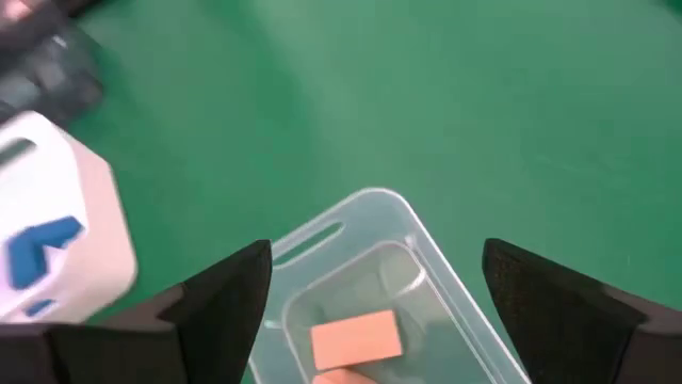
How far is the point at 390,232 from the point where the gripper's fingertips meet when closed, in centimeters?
17.2

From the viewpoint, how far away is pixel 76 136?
1.420ft

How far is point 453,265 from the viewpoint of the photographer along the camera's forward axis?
0.258 m

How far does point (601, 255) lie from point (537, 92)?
0.143 metres

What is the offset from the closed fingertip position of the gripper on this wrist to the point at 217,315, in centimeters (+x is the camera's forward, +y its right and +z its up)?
(-3.9, -3.6, -0.7)

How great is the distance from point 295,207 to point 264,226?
1.31 inches

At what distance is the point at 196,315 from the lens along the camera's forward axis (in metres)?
0.062

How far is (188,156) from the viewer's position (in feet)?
1.213

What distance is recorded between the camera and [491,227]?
10.23 inches

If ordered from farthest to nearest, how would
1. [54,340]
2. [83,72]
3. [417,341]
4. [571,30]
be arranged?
[83,72] → [571,30] → [417,341] → [54,340]

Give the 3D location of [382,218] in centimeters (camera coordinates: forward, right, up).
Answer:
(25.7, 2.9, -1.8)

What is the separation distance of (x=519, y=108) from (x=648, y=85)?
0.312 ft

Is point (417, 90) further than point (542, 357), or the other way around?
point (417, 90)

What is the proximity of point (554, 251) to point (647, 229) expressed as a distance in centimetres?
6.1

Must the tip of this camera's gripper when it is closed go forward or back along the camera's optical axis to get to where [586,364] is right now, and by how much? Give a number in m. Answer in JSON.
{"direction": "back", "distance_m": 0.043}

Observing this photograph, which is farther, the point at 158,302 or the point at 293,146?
the point at 293,146

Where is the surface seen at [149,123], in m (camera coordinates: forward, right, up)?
(0.406, -0.230, 0.083)

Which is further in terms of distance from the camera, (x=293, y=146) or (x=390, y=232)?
(x=293, y=146)

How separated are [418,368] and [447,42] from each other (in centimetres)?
29.4

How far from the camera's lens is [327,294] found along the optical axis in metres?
0.274

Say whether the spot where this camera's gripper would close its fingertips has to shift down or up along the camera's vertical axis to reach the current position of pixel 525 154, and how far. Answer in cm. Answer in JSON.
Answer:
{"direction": "up", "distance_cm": 5.0}

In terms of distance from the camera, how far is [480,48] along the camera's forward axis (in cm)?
32.5

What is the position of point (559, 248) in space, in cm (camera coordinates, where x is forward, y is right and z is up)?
(24.3, 15.5, -3.9)

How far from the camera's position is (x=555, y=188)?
0.850 feet

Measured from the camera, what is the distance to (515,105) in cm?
29.4

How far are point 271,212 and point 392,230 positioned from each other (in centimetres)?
11.3

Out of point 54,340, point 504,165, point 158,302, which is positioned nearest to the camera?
point 54,340
